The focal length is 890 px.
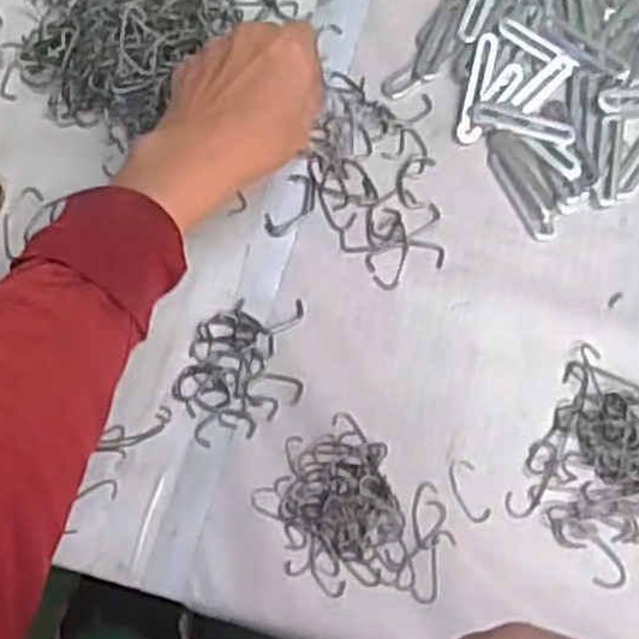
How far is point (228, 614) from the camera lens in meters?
0.431

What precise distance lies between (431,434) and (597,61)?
245 mm

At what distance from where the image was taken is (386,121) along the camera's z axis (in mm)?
520

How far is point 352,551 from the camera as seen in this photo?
1.449ft

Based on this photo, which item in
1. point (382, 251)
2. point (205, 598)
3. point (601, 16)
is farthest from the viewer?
point (601, 16)

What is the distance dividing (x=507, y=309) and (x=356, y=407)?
3.93 inches

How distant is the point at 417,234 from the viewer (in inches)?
19.60

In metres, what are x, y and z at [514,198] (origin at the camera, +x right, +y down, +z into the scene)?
(0.109, -0.067, 0.509)

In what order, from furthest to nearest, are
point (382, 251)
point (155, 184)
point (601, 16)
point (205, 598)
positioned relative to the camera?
point (601, 16) > point (382, 251) > point (205, 598) > point (155, 184)

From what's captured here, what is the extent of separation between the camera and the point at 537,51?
535 mm

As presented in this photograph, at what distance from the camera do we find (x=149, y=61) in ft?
1.621

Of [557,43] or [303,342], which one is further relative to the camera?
[557,43]

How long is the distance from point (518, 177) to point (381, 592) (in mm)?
242

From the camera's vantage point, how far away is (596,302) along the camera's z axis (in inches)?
19.44

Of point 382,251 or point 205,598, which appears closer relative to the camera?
point 205,598

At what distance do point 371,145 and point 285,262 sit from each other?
87mm

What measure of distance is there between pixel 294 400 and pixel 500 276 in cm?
13.3

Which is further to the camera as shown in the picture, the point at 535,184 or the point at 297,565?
the point at 535,184

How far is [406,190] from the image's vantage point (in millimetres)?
507

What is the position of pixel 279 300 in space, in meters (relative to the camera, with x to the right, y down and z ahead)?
(-0.022, -0.010, 0.481)

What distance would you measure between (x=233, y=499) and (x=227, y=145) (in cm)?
17.6

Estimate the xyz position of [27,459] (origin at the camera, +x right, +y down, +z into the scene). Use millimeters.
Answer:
(-108, 52, 320)

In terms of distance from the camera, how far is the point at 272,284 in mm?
485
